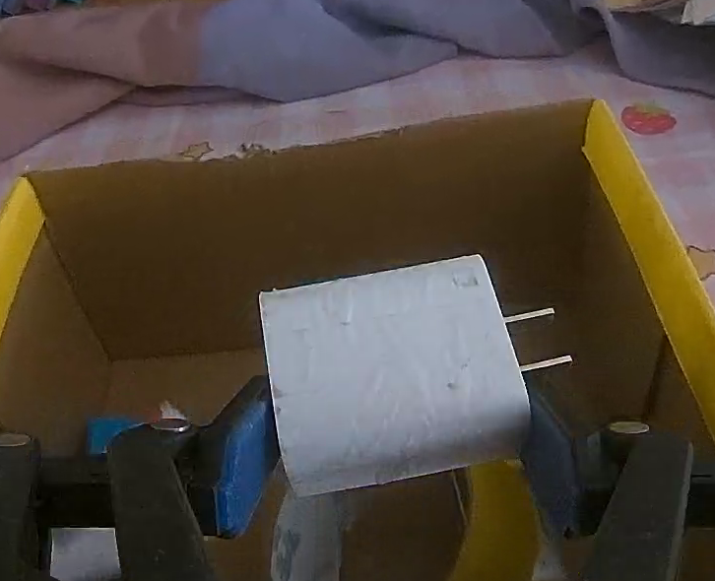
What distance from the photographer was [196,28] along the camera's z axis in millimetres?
505

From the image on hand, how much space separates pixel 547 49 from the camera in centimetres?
52.3

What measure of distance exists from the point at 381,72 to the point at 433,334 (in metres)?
0.427

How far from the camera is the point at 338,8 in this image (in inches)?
20.68

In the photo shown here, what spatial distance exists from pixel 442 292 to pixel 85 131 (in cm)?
47.3

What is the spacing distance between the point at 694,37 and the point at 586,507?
1.678ft

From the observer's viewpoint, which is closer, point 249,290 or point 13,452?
point 13,452

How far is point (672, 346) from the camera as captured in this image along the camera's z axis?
0.684 ft

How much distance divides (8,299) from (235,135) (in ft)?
0.901

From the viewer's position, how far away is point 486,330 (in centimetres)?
13.2

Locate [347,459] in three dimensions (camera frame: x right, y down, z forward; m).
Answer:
(-0.002, 0.029, 0.124)

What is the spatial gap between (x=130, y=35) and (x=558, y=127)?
373mm

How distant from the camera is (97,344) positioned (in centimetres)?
34.7

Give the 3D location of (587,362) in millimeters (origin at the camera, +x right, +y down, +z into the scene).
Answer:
(103, 34, 321)

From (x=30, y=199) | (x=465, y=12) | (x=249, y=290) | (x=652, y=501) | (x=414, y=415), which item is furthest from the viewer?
(x=465, y=12)

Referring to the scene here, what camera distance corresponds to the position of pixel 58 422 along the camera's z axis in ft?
0.954

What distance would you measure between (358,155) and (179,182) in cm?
7.2

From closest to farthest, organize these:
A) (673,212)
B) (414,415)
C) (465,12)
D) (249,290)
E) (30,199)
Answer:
(414,415) → (30,199) → (249,290) → (673,212) → (465,12)

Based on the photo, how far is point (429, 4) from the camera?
1.734ft

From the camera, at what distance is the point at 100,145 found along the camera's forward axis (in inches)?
20.33

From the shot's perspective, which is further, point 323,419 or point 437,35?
point 437,35

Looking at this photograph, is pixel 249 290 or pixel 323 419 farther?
pixel 249 290

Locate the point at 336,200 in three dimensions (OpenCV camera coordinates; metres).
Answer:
(-0.009, -0.036, 0.294)
